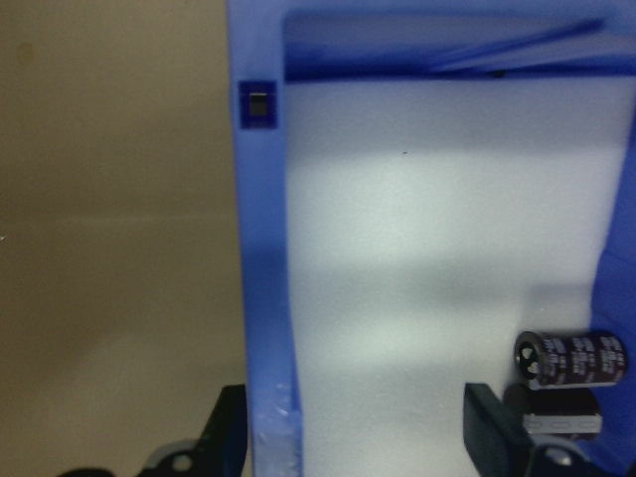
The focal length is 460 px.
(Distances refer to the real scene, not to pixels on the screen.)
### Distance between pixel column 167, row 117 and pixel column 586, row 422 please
28.2 cm.

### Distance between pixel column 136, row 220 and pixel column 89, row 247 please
2.8 cm.

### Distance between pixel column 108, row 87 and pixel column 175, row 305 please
11.3 cm.

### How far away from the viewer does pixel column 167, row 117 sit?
22.1 cm.

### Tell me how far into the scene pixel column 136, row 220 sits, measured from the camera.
23.1 cm.

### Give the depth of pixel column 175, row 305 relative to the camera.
24.5 cm.

